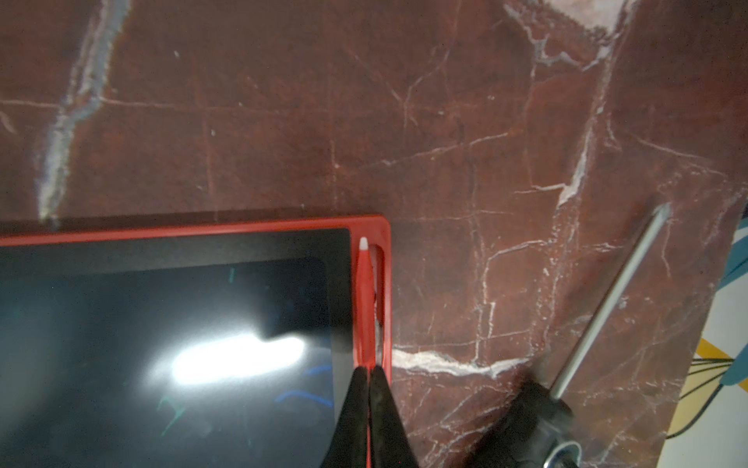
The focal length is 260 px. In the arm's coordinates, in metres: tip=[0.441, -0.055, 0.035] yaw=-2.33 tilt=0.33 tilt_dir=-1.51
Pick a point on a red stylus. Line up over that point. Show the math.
Red stylus: pixel (364, 292)
Spot straight below the gripper: (362, 358)
Offset right in the picture ~ 0.000 m
Offset up in the picture ~ 0.028 m
Picture right, in the arm's axes = (cos(yaw), sin(yaw)) = (cos(-2.33), sin(-2.33)) = (-0.688, -0.725)
Picture up, in the arm's axes = (-sin(yaw), cos(yaw)) = (0.725, -0.688)
Move = offset right * picture right + offset up * picture up = 0.000 * (-0.688, -0.725) + 0.028 * (0.725, -0.688) = (0.020, -0.019) m
Target = tip + move = (0.441, -0.055) + (0.020, -0.019) = (0.461, -0.074) m
Length of the move = sqrt(0.020**2 + (-0.019)**2) = 0.028 m
Lined up before moving (within 0.02 m)? 0.028 >= 0.02, so no
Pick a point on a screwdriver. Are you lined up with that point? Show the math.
Screwdriver: pixel (606, 308)
Spot straight below the gripper: (362, 358)
Offset right in the picture ~ 0.117 m
Offset up in the picture ~ 0.010 m
Picture right, in the arm's axes = (cos(yaw), sin(yaw)) = (cos(-2.33), sin(-2.33)) = (-0.688, -0.725)
Picture up, in the arm's axes = (-sin(yaw), cos(yaw)) = (0.725, -0.688)
Move = offset right * picture right + offset up * picture up = 0.117 * (-0.688, -0.725) + 0.010 * (0.725, -0.688) = (-0.073, -0.092) m
Target = tip + move = (0.441, -0.055) + (-0.073, -0.092) = (0.368, -0.147) m
Length of the move = sqrt((-0.073)**2 + (-0.092)**2) = 0.117 m
Lined up (within 0.02 m)? 0.117 >= 0.02, so no
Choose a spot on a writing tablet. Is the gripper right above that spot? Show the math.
Writing tablet: pixel (203, 231)
Spot straight below the gripper: (362, 358)
Offset right in the picture ~ -0.052 m
Offset up in the picture ~ 0.051 m
Picture right, in the arm's axes = (cos(yaw), sin(yaw)) = (cos(-2.33), sin(-2.33)) = (-0.688, -0.725)
Picture up, in the arm's axes = (-sin(yaw), cos(yaw)) = (0.725, -0.688)
Move = offset right * picture right + offset up * picture up = -0.052 * (-0.688, -0.725) + 0.051 * (0.725, -0.688) = (0.073, 0.003) m
Target = tip + move = (0.441, -0.055) + (0.073, 0.003) = (0.514, -0.052) m
Length of the move = sqrt(0.073**2 + 0.003**2) = 0.073 m
Lined up (within 0.02 m)? 0.073 >= 0.02, so no
